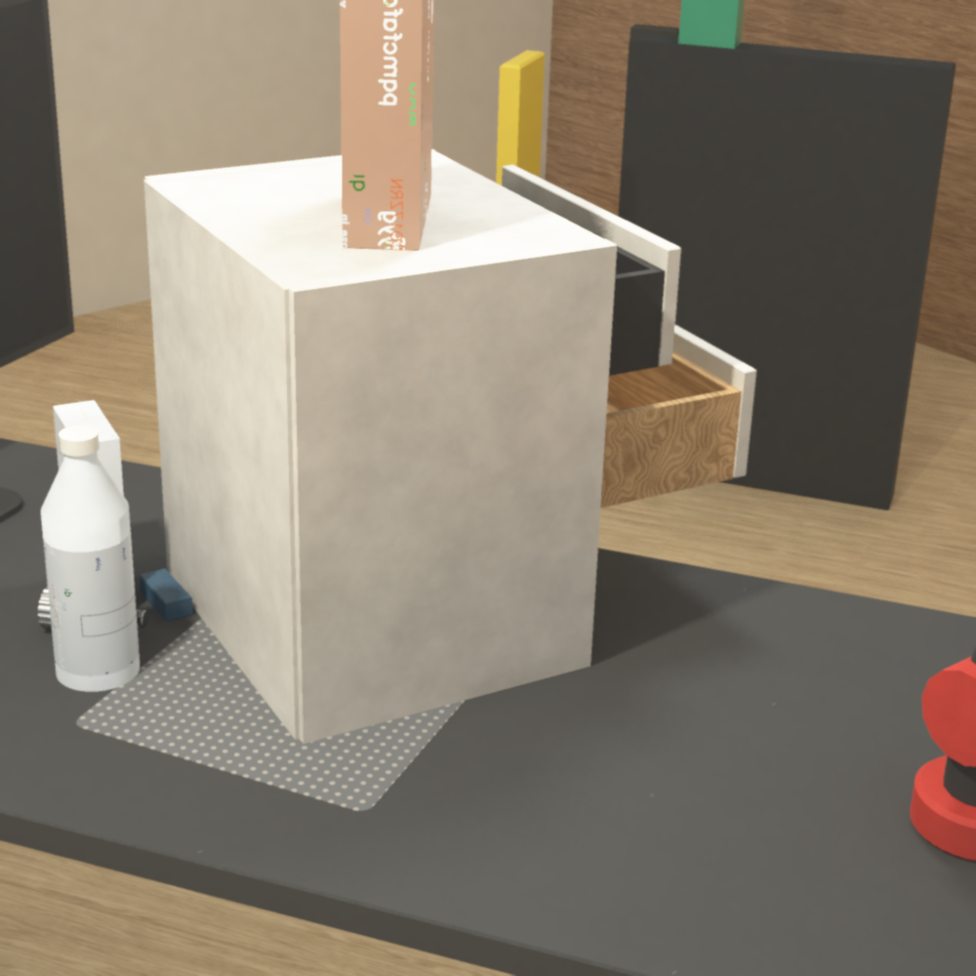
Can you tell me which is farther away, the bottle at (89,570) or pixel (972,583)? Answer: Pixel (972,583) lies farther out.
hey which is further back, the block at (166,594) or pixel (152,45) Answer: Probably pixel (152,45).
depth of pixel (676,16) Answer: Roughly 4.8 m from the viewpoint.
